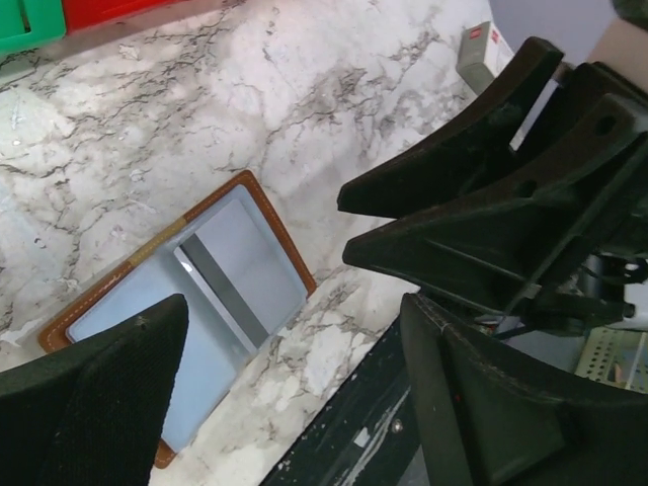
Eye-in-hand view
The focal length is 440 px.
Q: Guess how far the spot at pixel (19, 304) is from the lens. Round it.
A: 20 cm
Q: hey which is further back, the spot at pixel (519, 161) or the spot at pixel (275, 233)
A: The spot at pixel (275, 233)
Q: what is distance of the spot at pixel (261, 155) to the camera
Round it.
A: 30 cm
